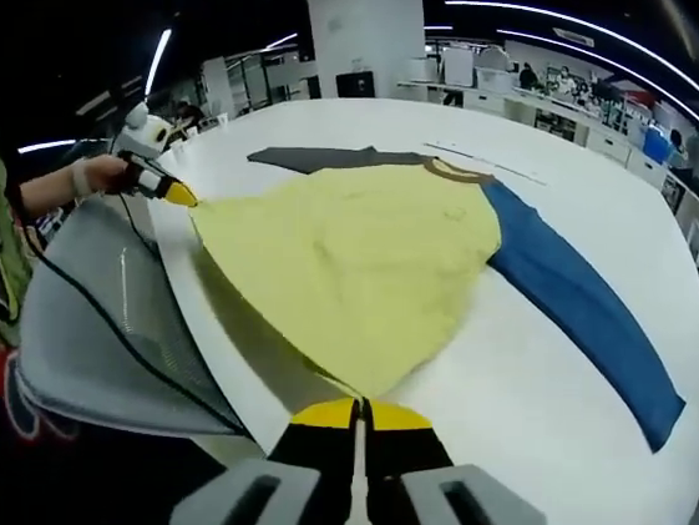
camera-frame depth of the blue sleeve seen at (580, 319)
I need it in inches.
6.9
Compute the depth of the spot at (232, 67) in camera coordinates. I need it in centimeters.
412.5
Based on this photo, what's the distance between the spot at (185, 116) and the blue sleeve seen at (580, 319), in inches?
230.6
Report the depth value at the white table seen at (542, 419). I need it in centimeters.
12.5
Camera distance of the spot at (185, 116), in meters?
3.847
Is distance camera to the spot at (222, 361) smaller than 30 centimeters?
yep
